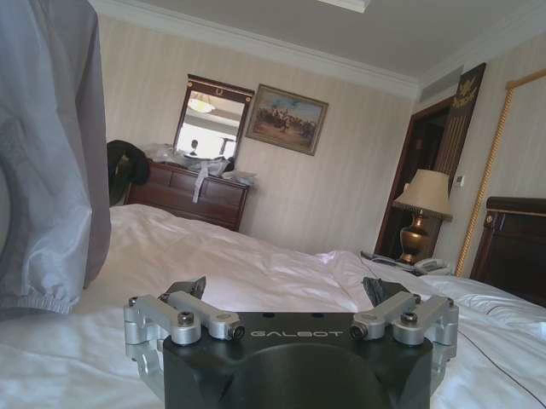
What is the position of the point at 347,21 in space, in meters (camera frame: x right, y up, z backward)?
(0.710, 1.678, -2.993)

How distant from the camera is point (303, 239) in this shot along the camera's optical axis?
3.889 meters

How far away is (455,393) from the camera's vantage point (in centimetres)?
53.3

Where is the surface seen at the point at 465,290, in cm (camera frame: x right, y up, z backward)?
(94.6, -40.3, -159.3)

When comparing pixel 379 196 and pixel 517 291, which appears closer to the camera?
pixel 517 291

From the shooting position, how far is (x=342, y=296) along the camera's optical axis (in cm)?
104.0

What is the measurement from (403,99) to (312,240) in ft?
6.378

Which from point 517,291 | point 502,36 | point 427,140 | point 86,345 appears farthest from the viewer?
point 427,140

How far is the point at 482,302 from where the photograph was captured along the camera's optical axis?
56.85 inches

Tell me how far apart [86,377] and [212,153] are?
135.23 inches

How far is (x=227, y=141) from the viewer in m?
3.742

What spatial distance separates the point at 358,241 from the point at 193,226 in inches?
104.68

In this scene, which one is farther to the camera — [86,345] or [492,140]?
[492,140]

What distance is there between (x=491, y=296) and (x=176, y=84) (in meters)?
3.523

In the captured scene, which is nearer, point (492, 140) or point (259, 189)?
point (492, 140)

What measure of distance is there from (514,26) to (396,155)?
5.494ft

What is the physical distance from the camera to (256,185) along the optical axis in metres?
3.833

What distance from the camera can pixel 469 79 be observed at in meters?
2.732

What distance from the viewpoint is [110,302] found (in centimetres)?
62.7

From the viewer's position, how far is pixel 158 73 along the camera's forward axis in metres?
3.722

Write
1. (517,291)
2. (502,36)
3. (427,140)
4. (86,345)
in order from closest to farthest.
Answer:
(86,345) → (517,291) → (502,36) → (427,140)

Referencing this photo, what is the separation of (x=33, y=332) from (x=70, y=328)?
0.047 metres

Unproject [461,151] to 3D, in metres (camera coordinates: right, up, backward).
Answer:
(1.539, 0.446, -2.652)
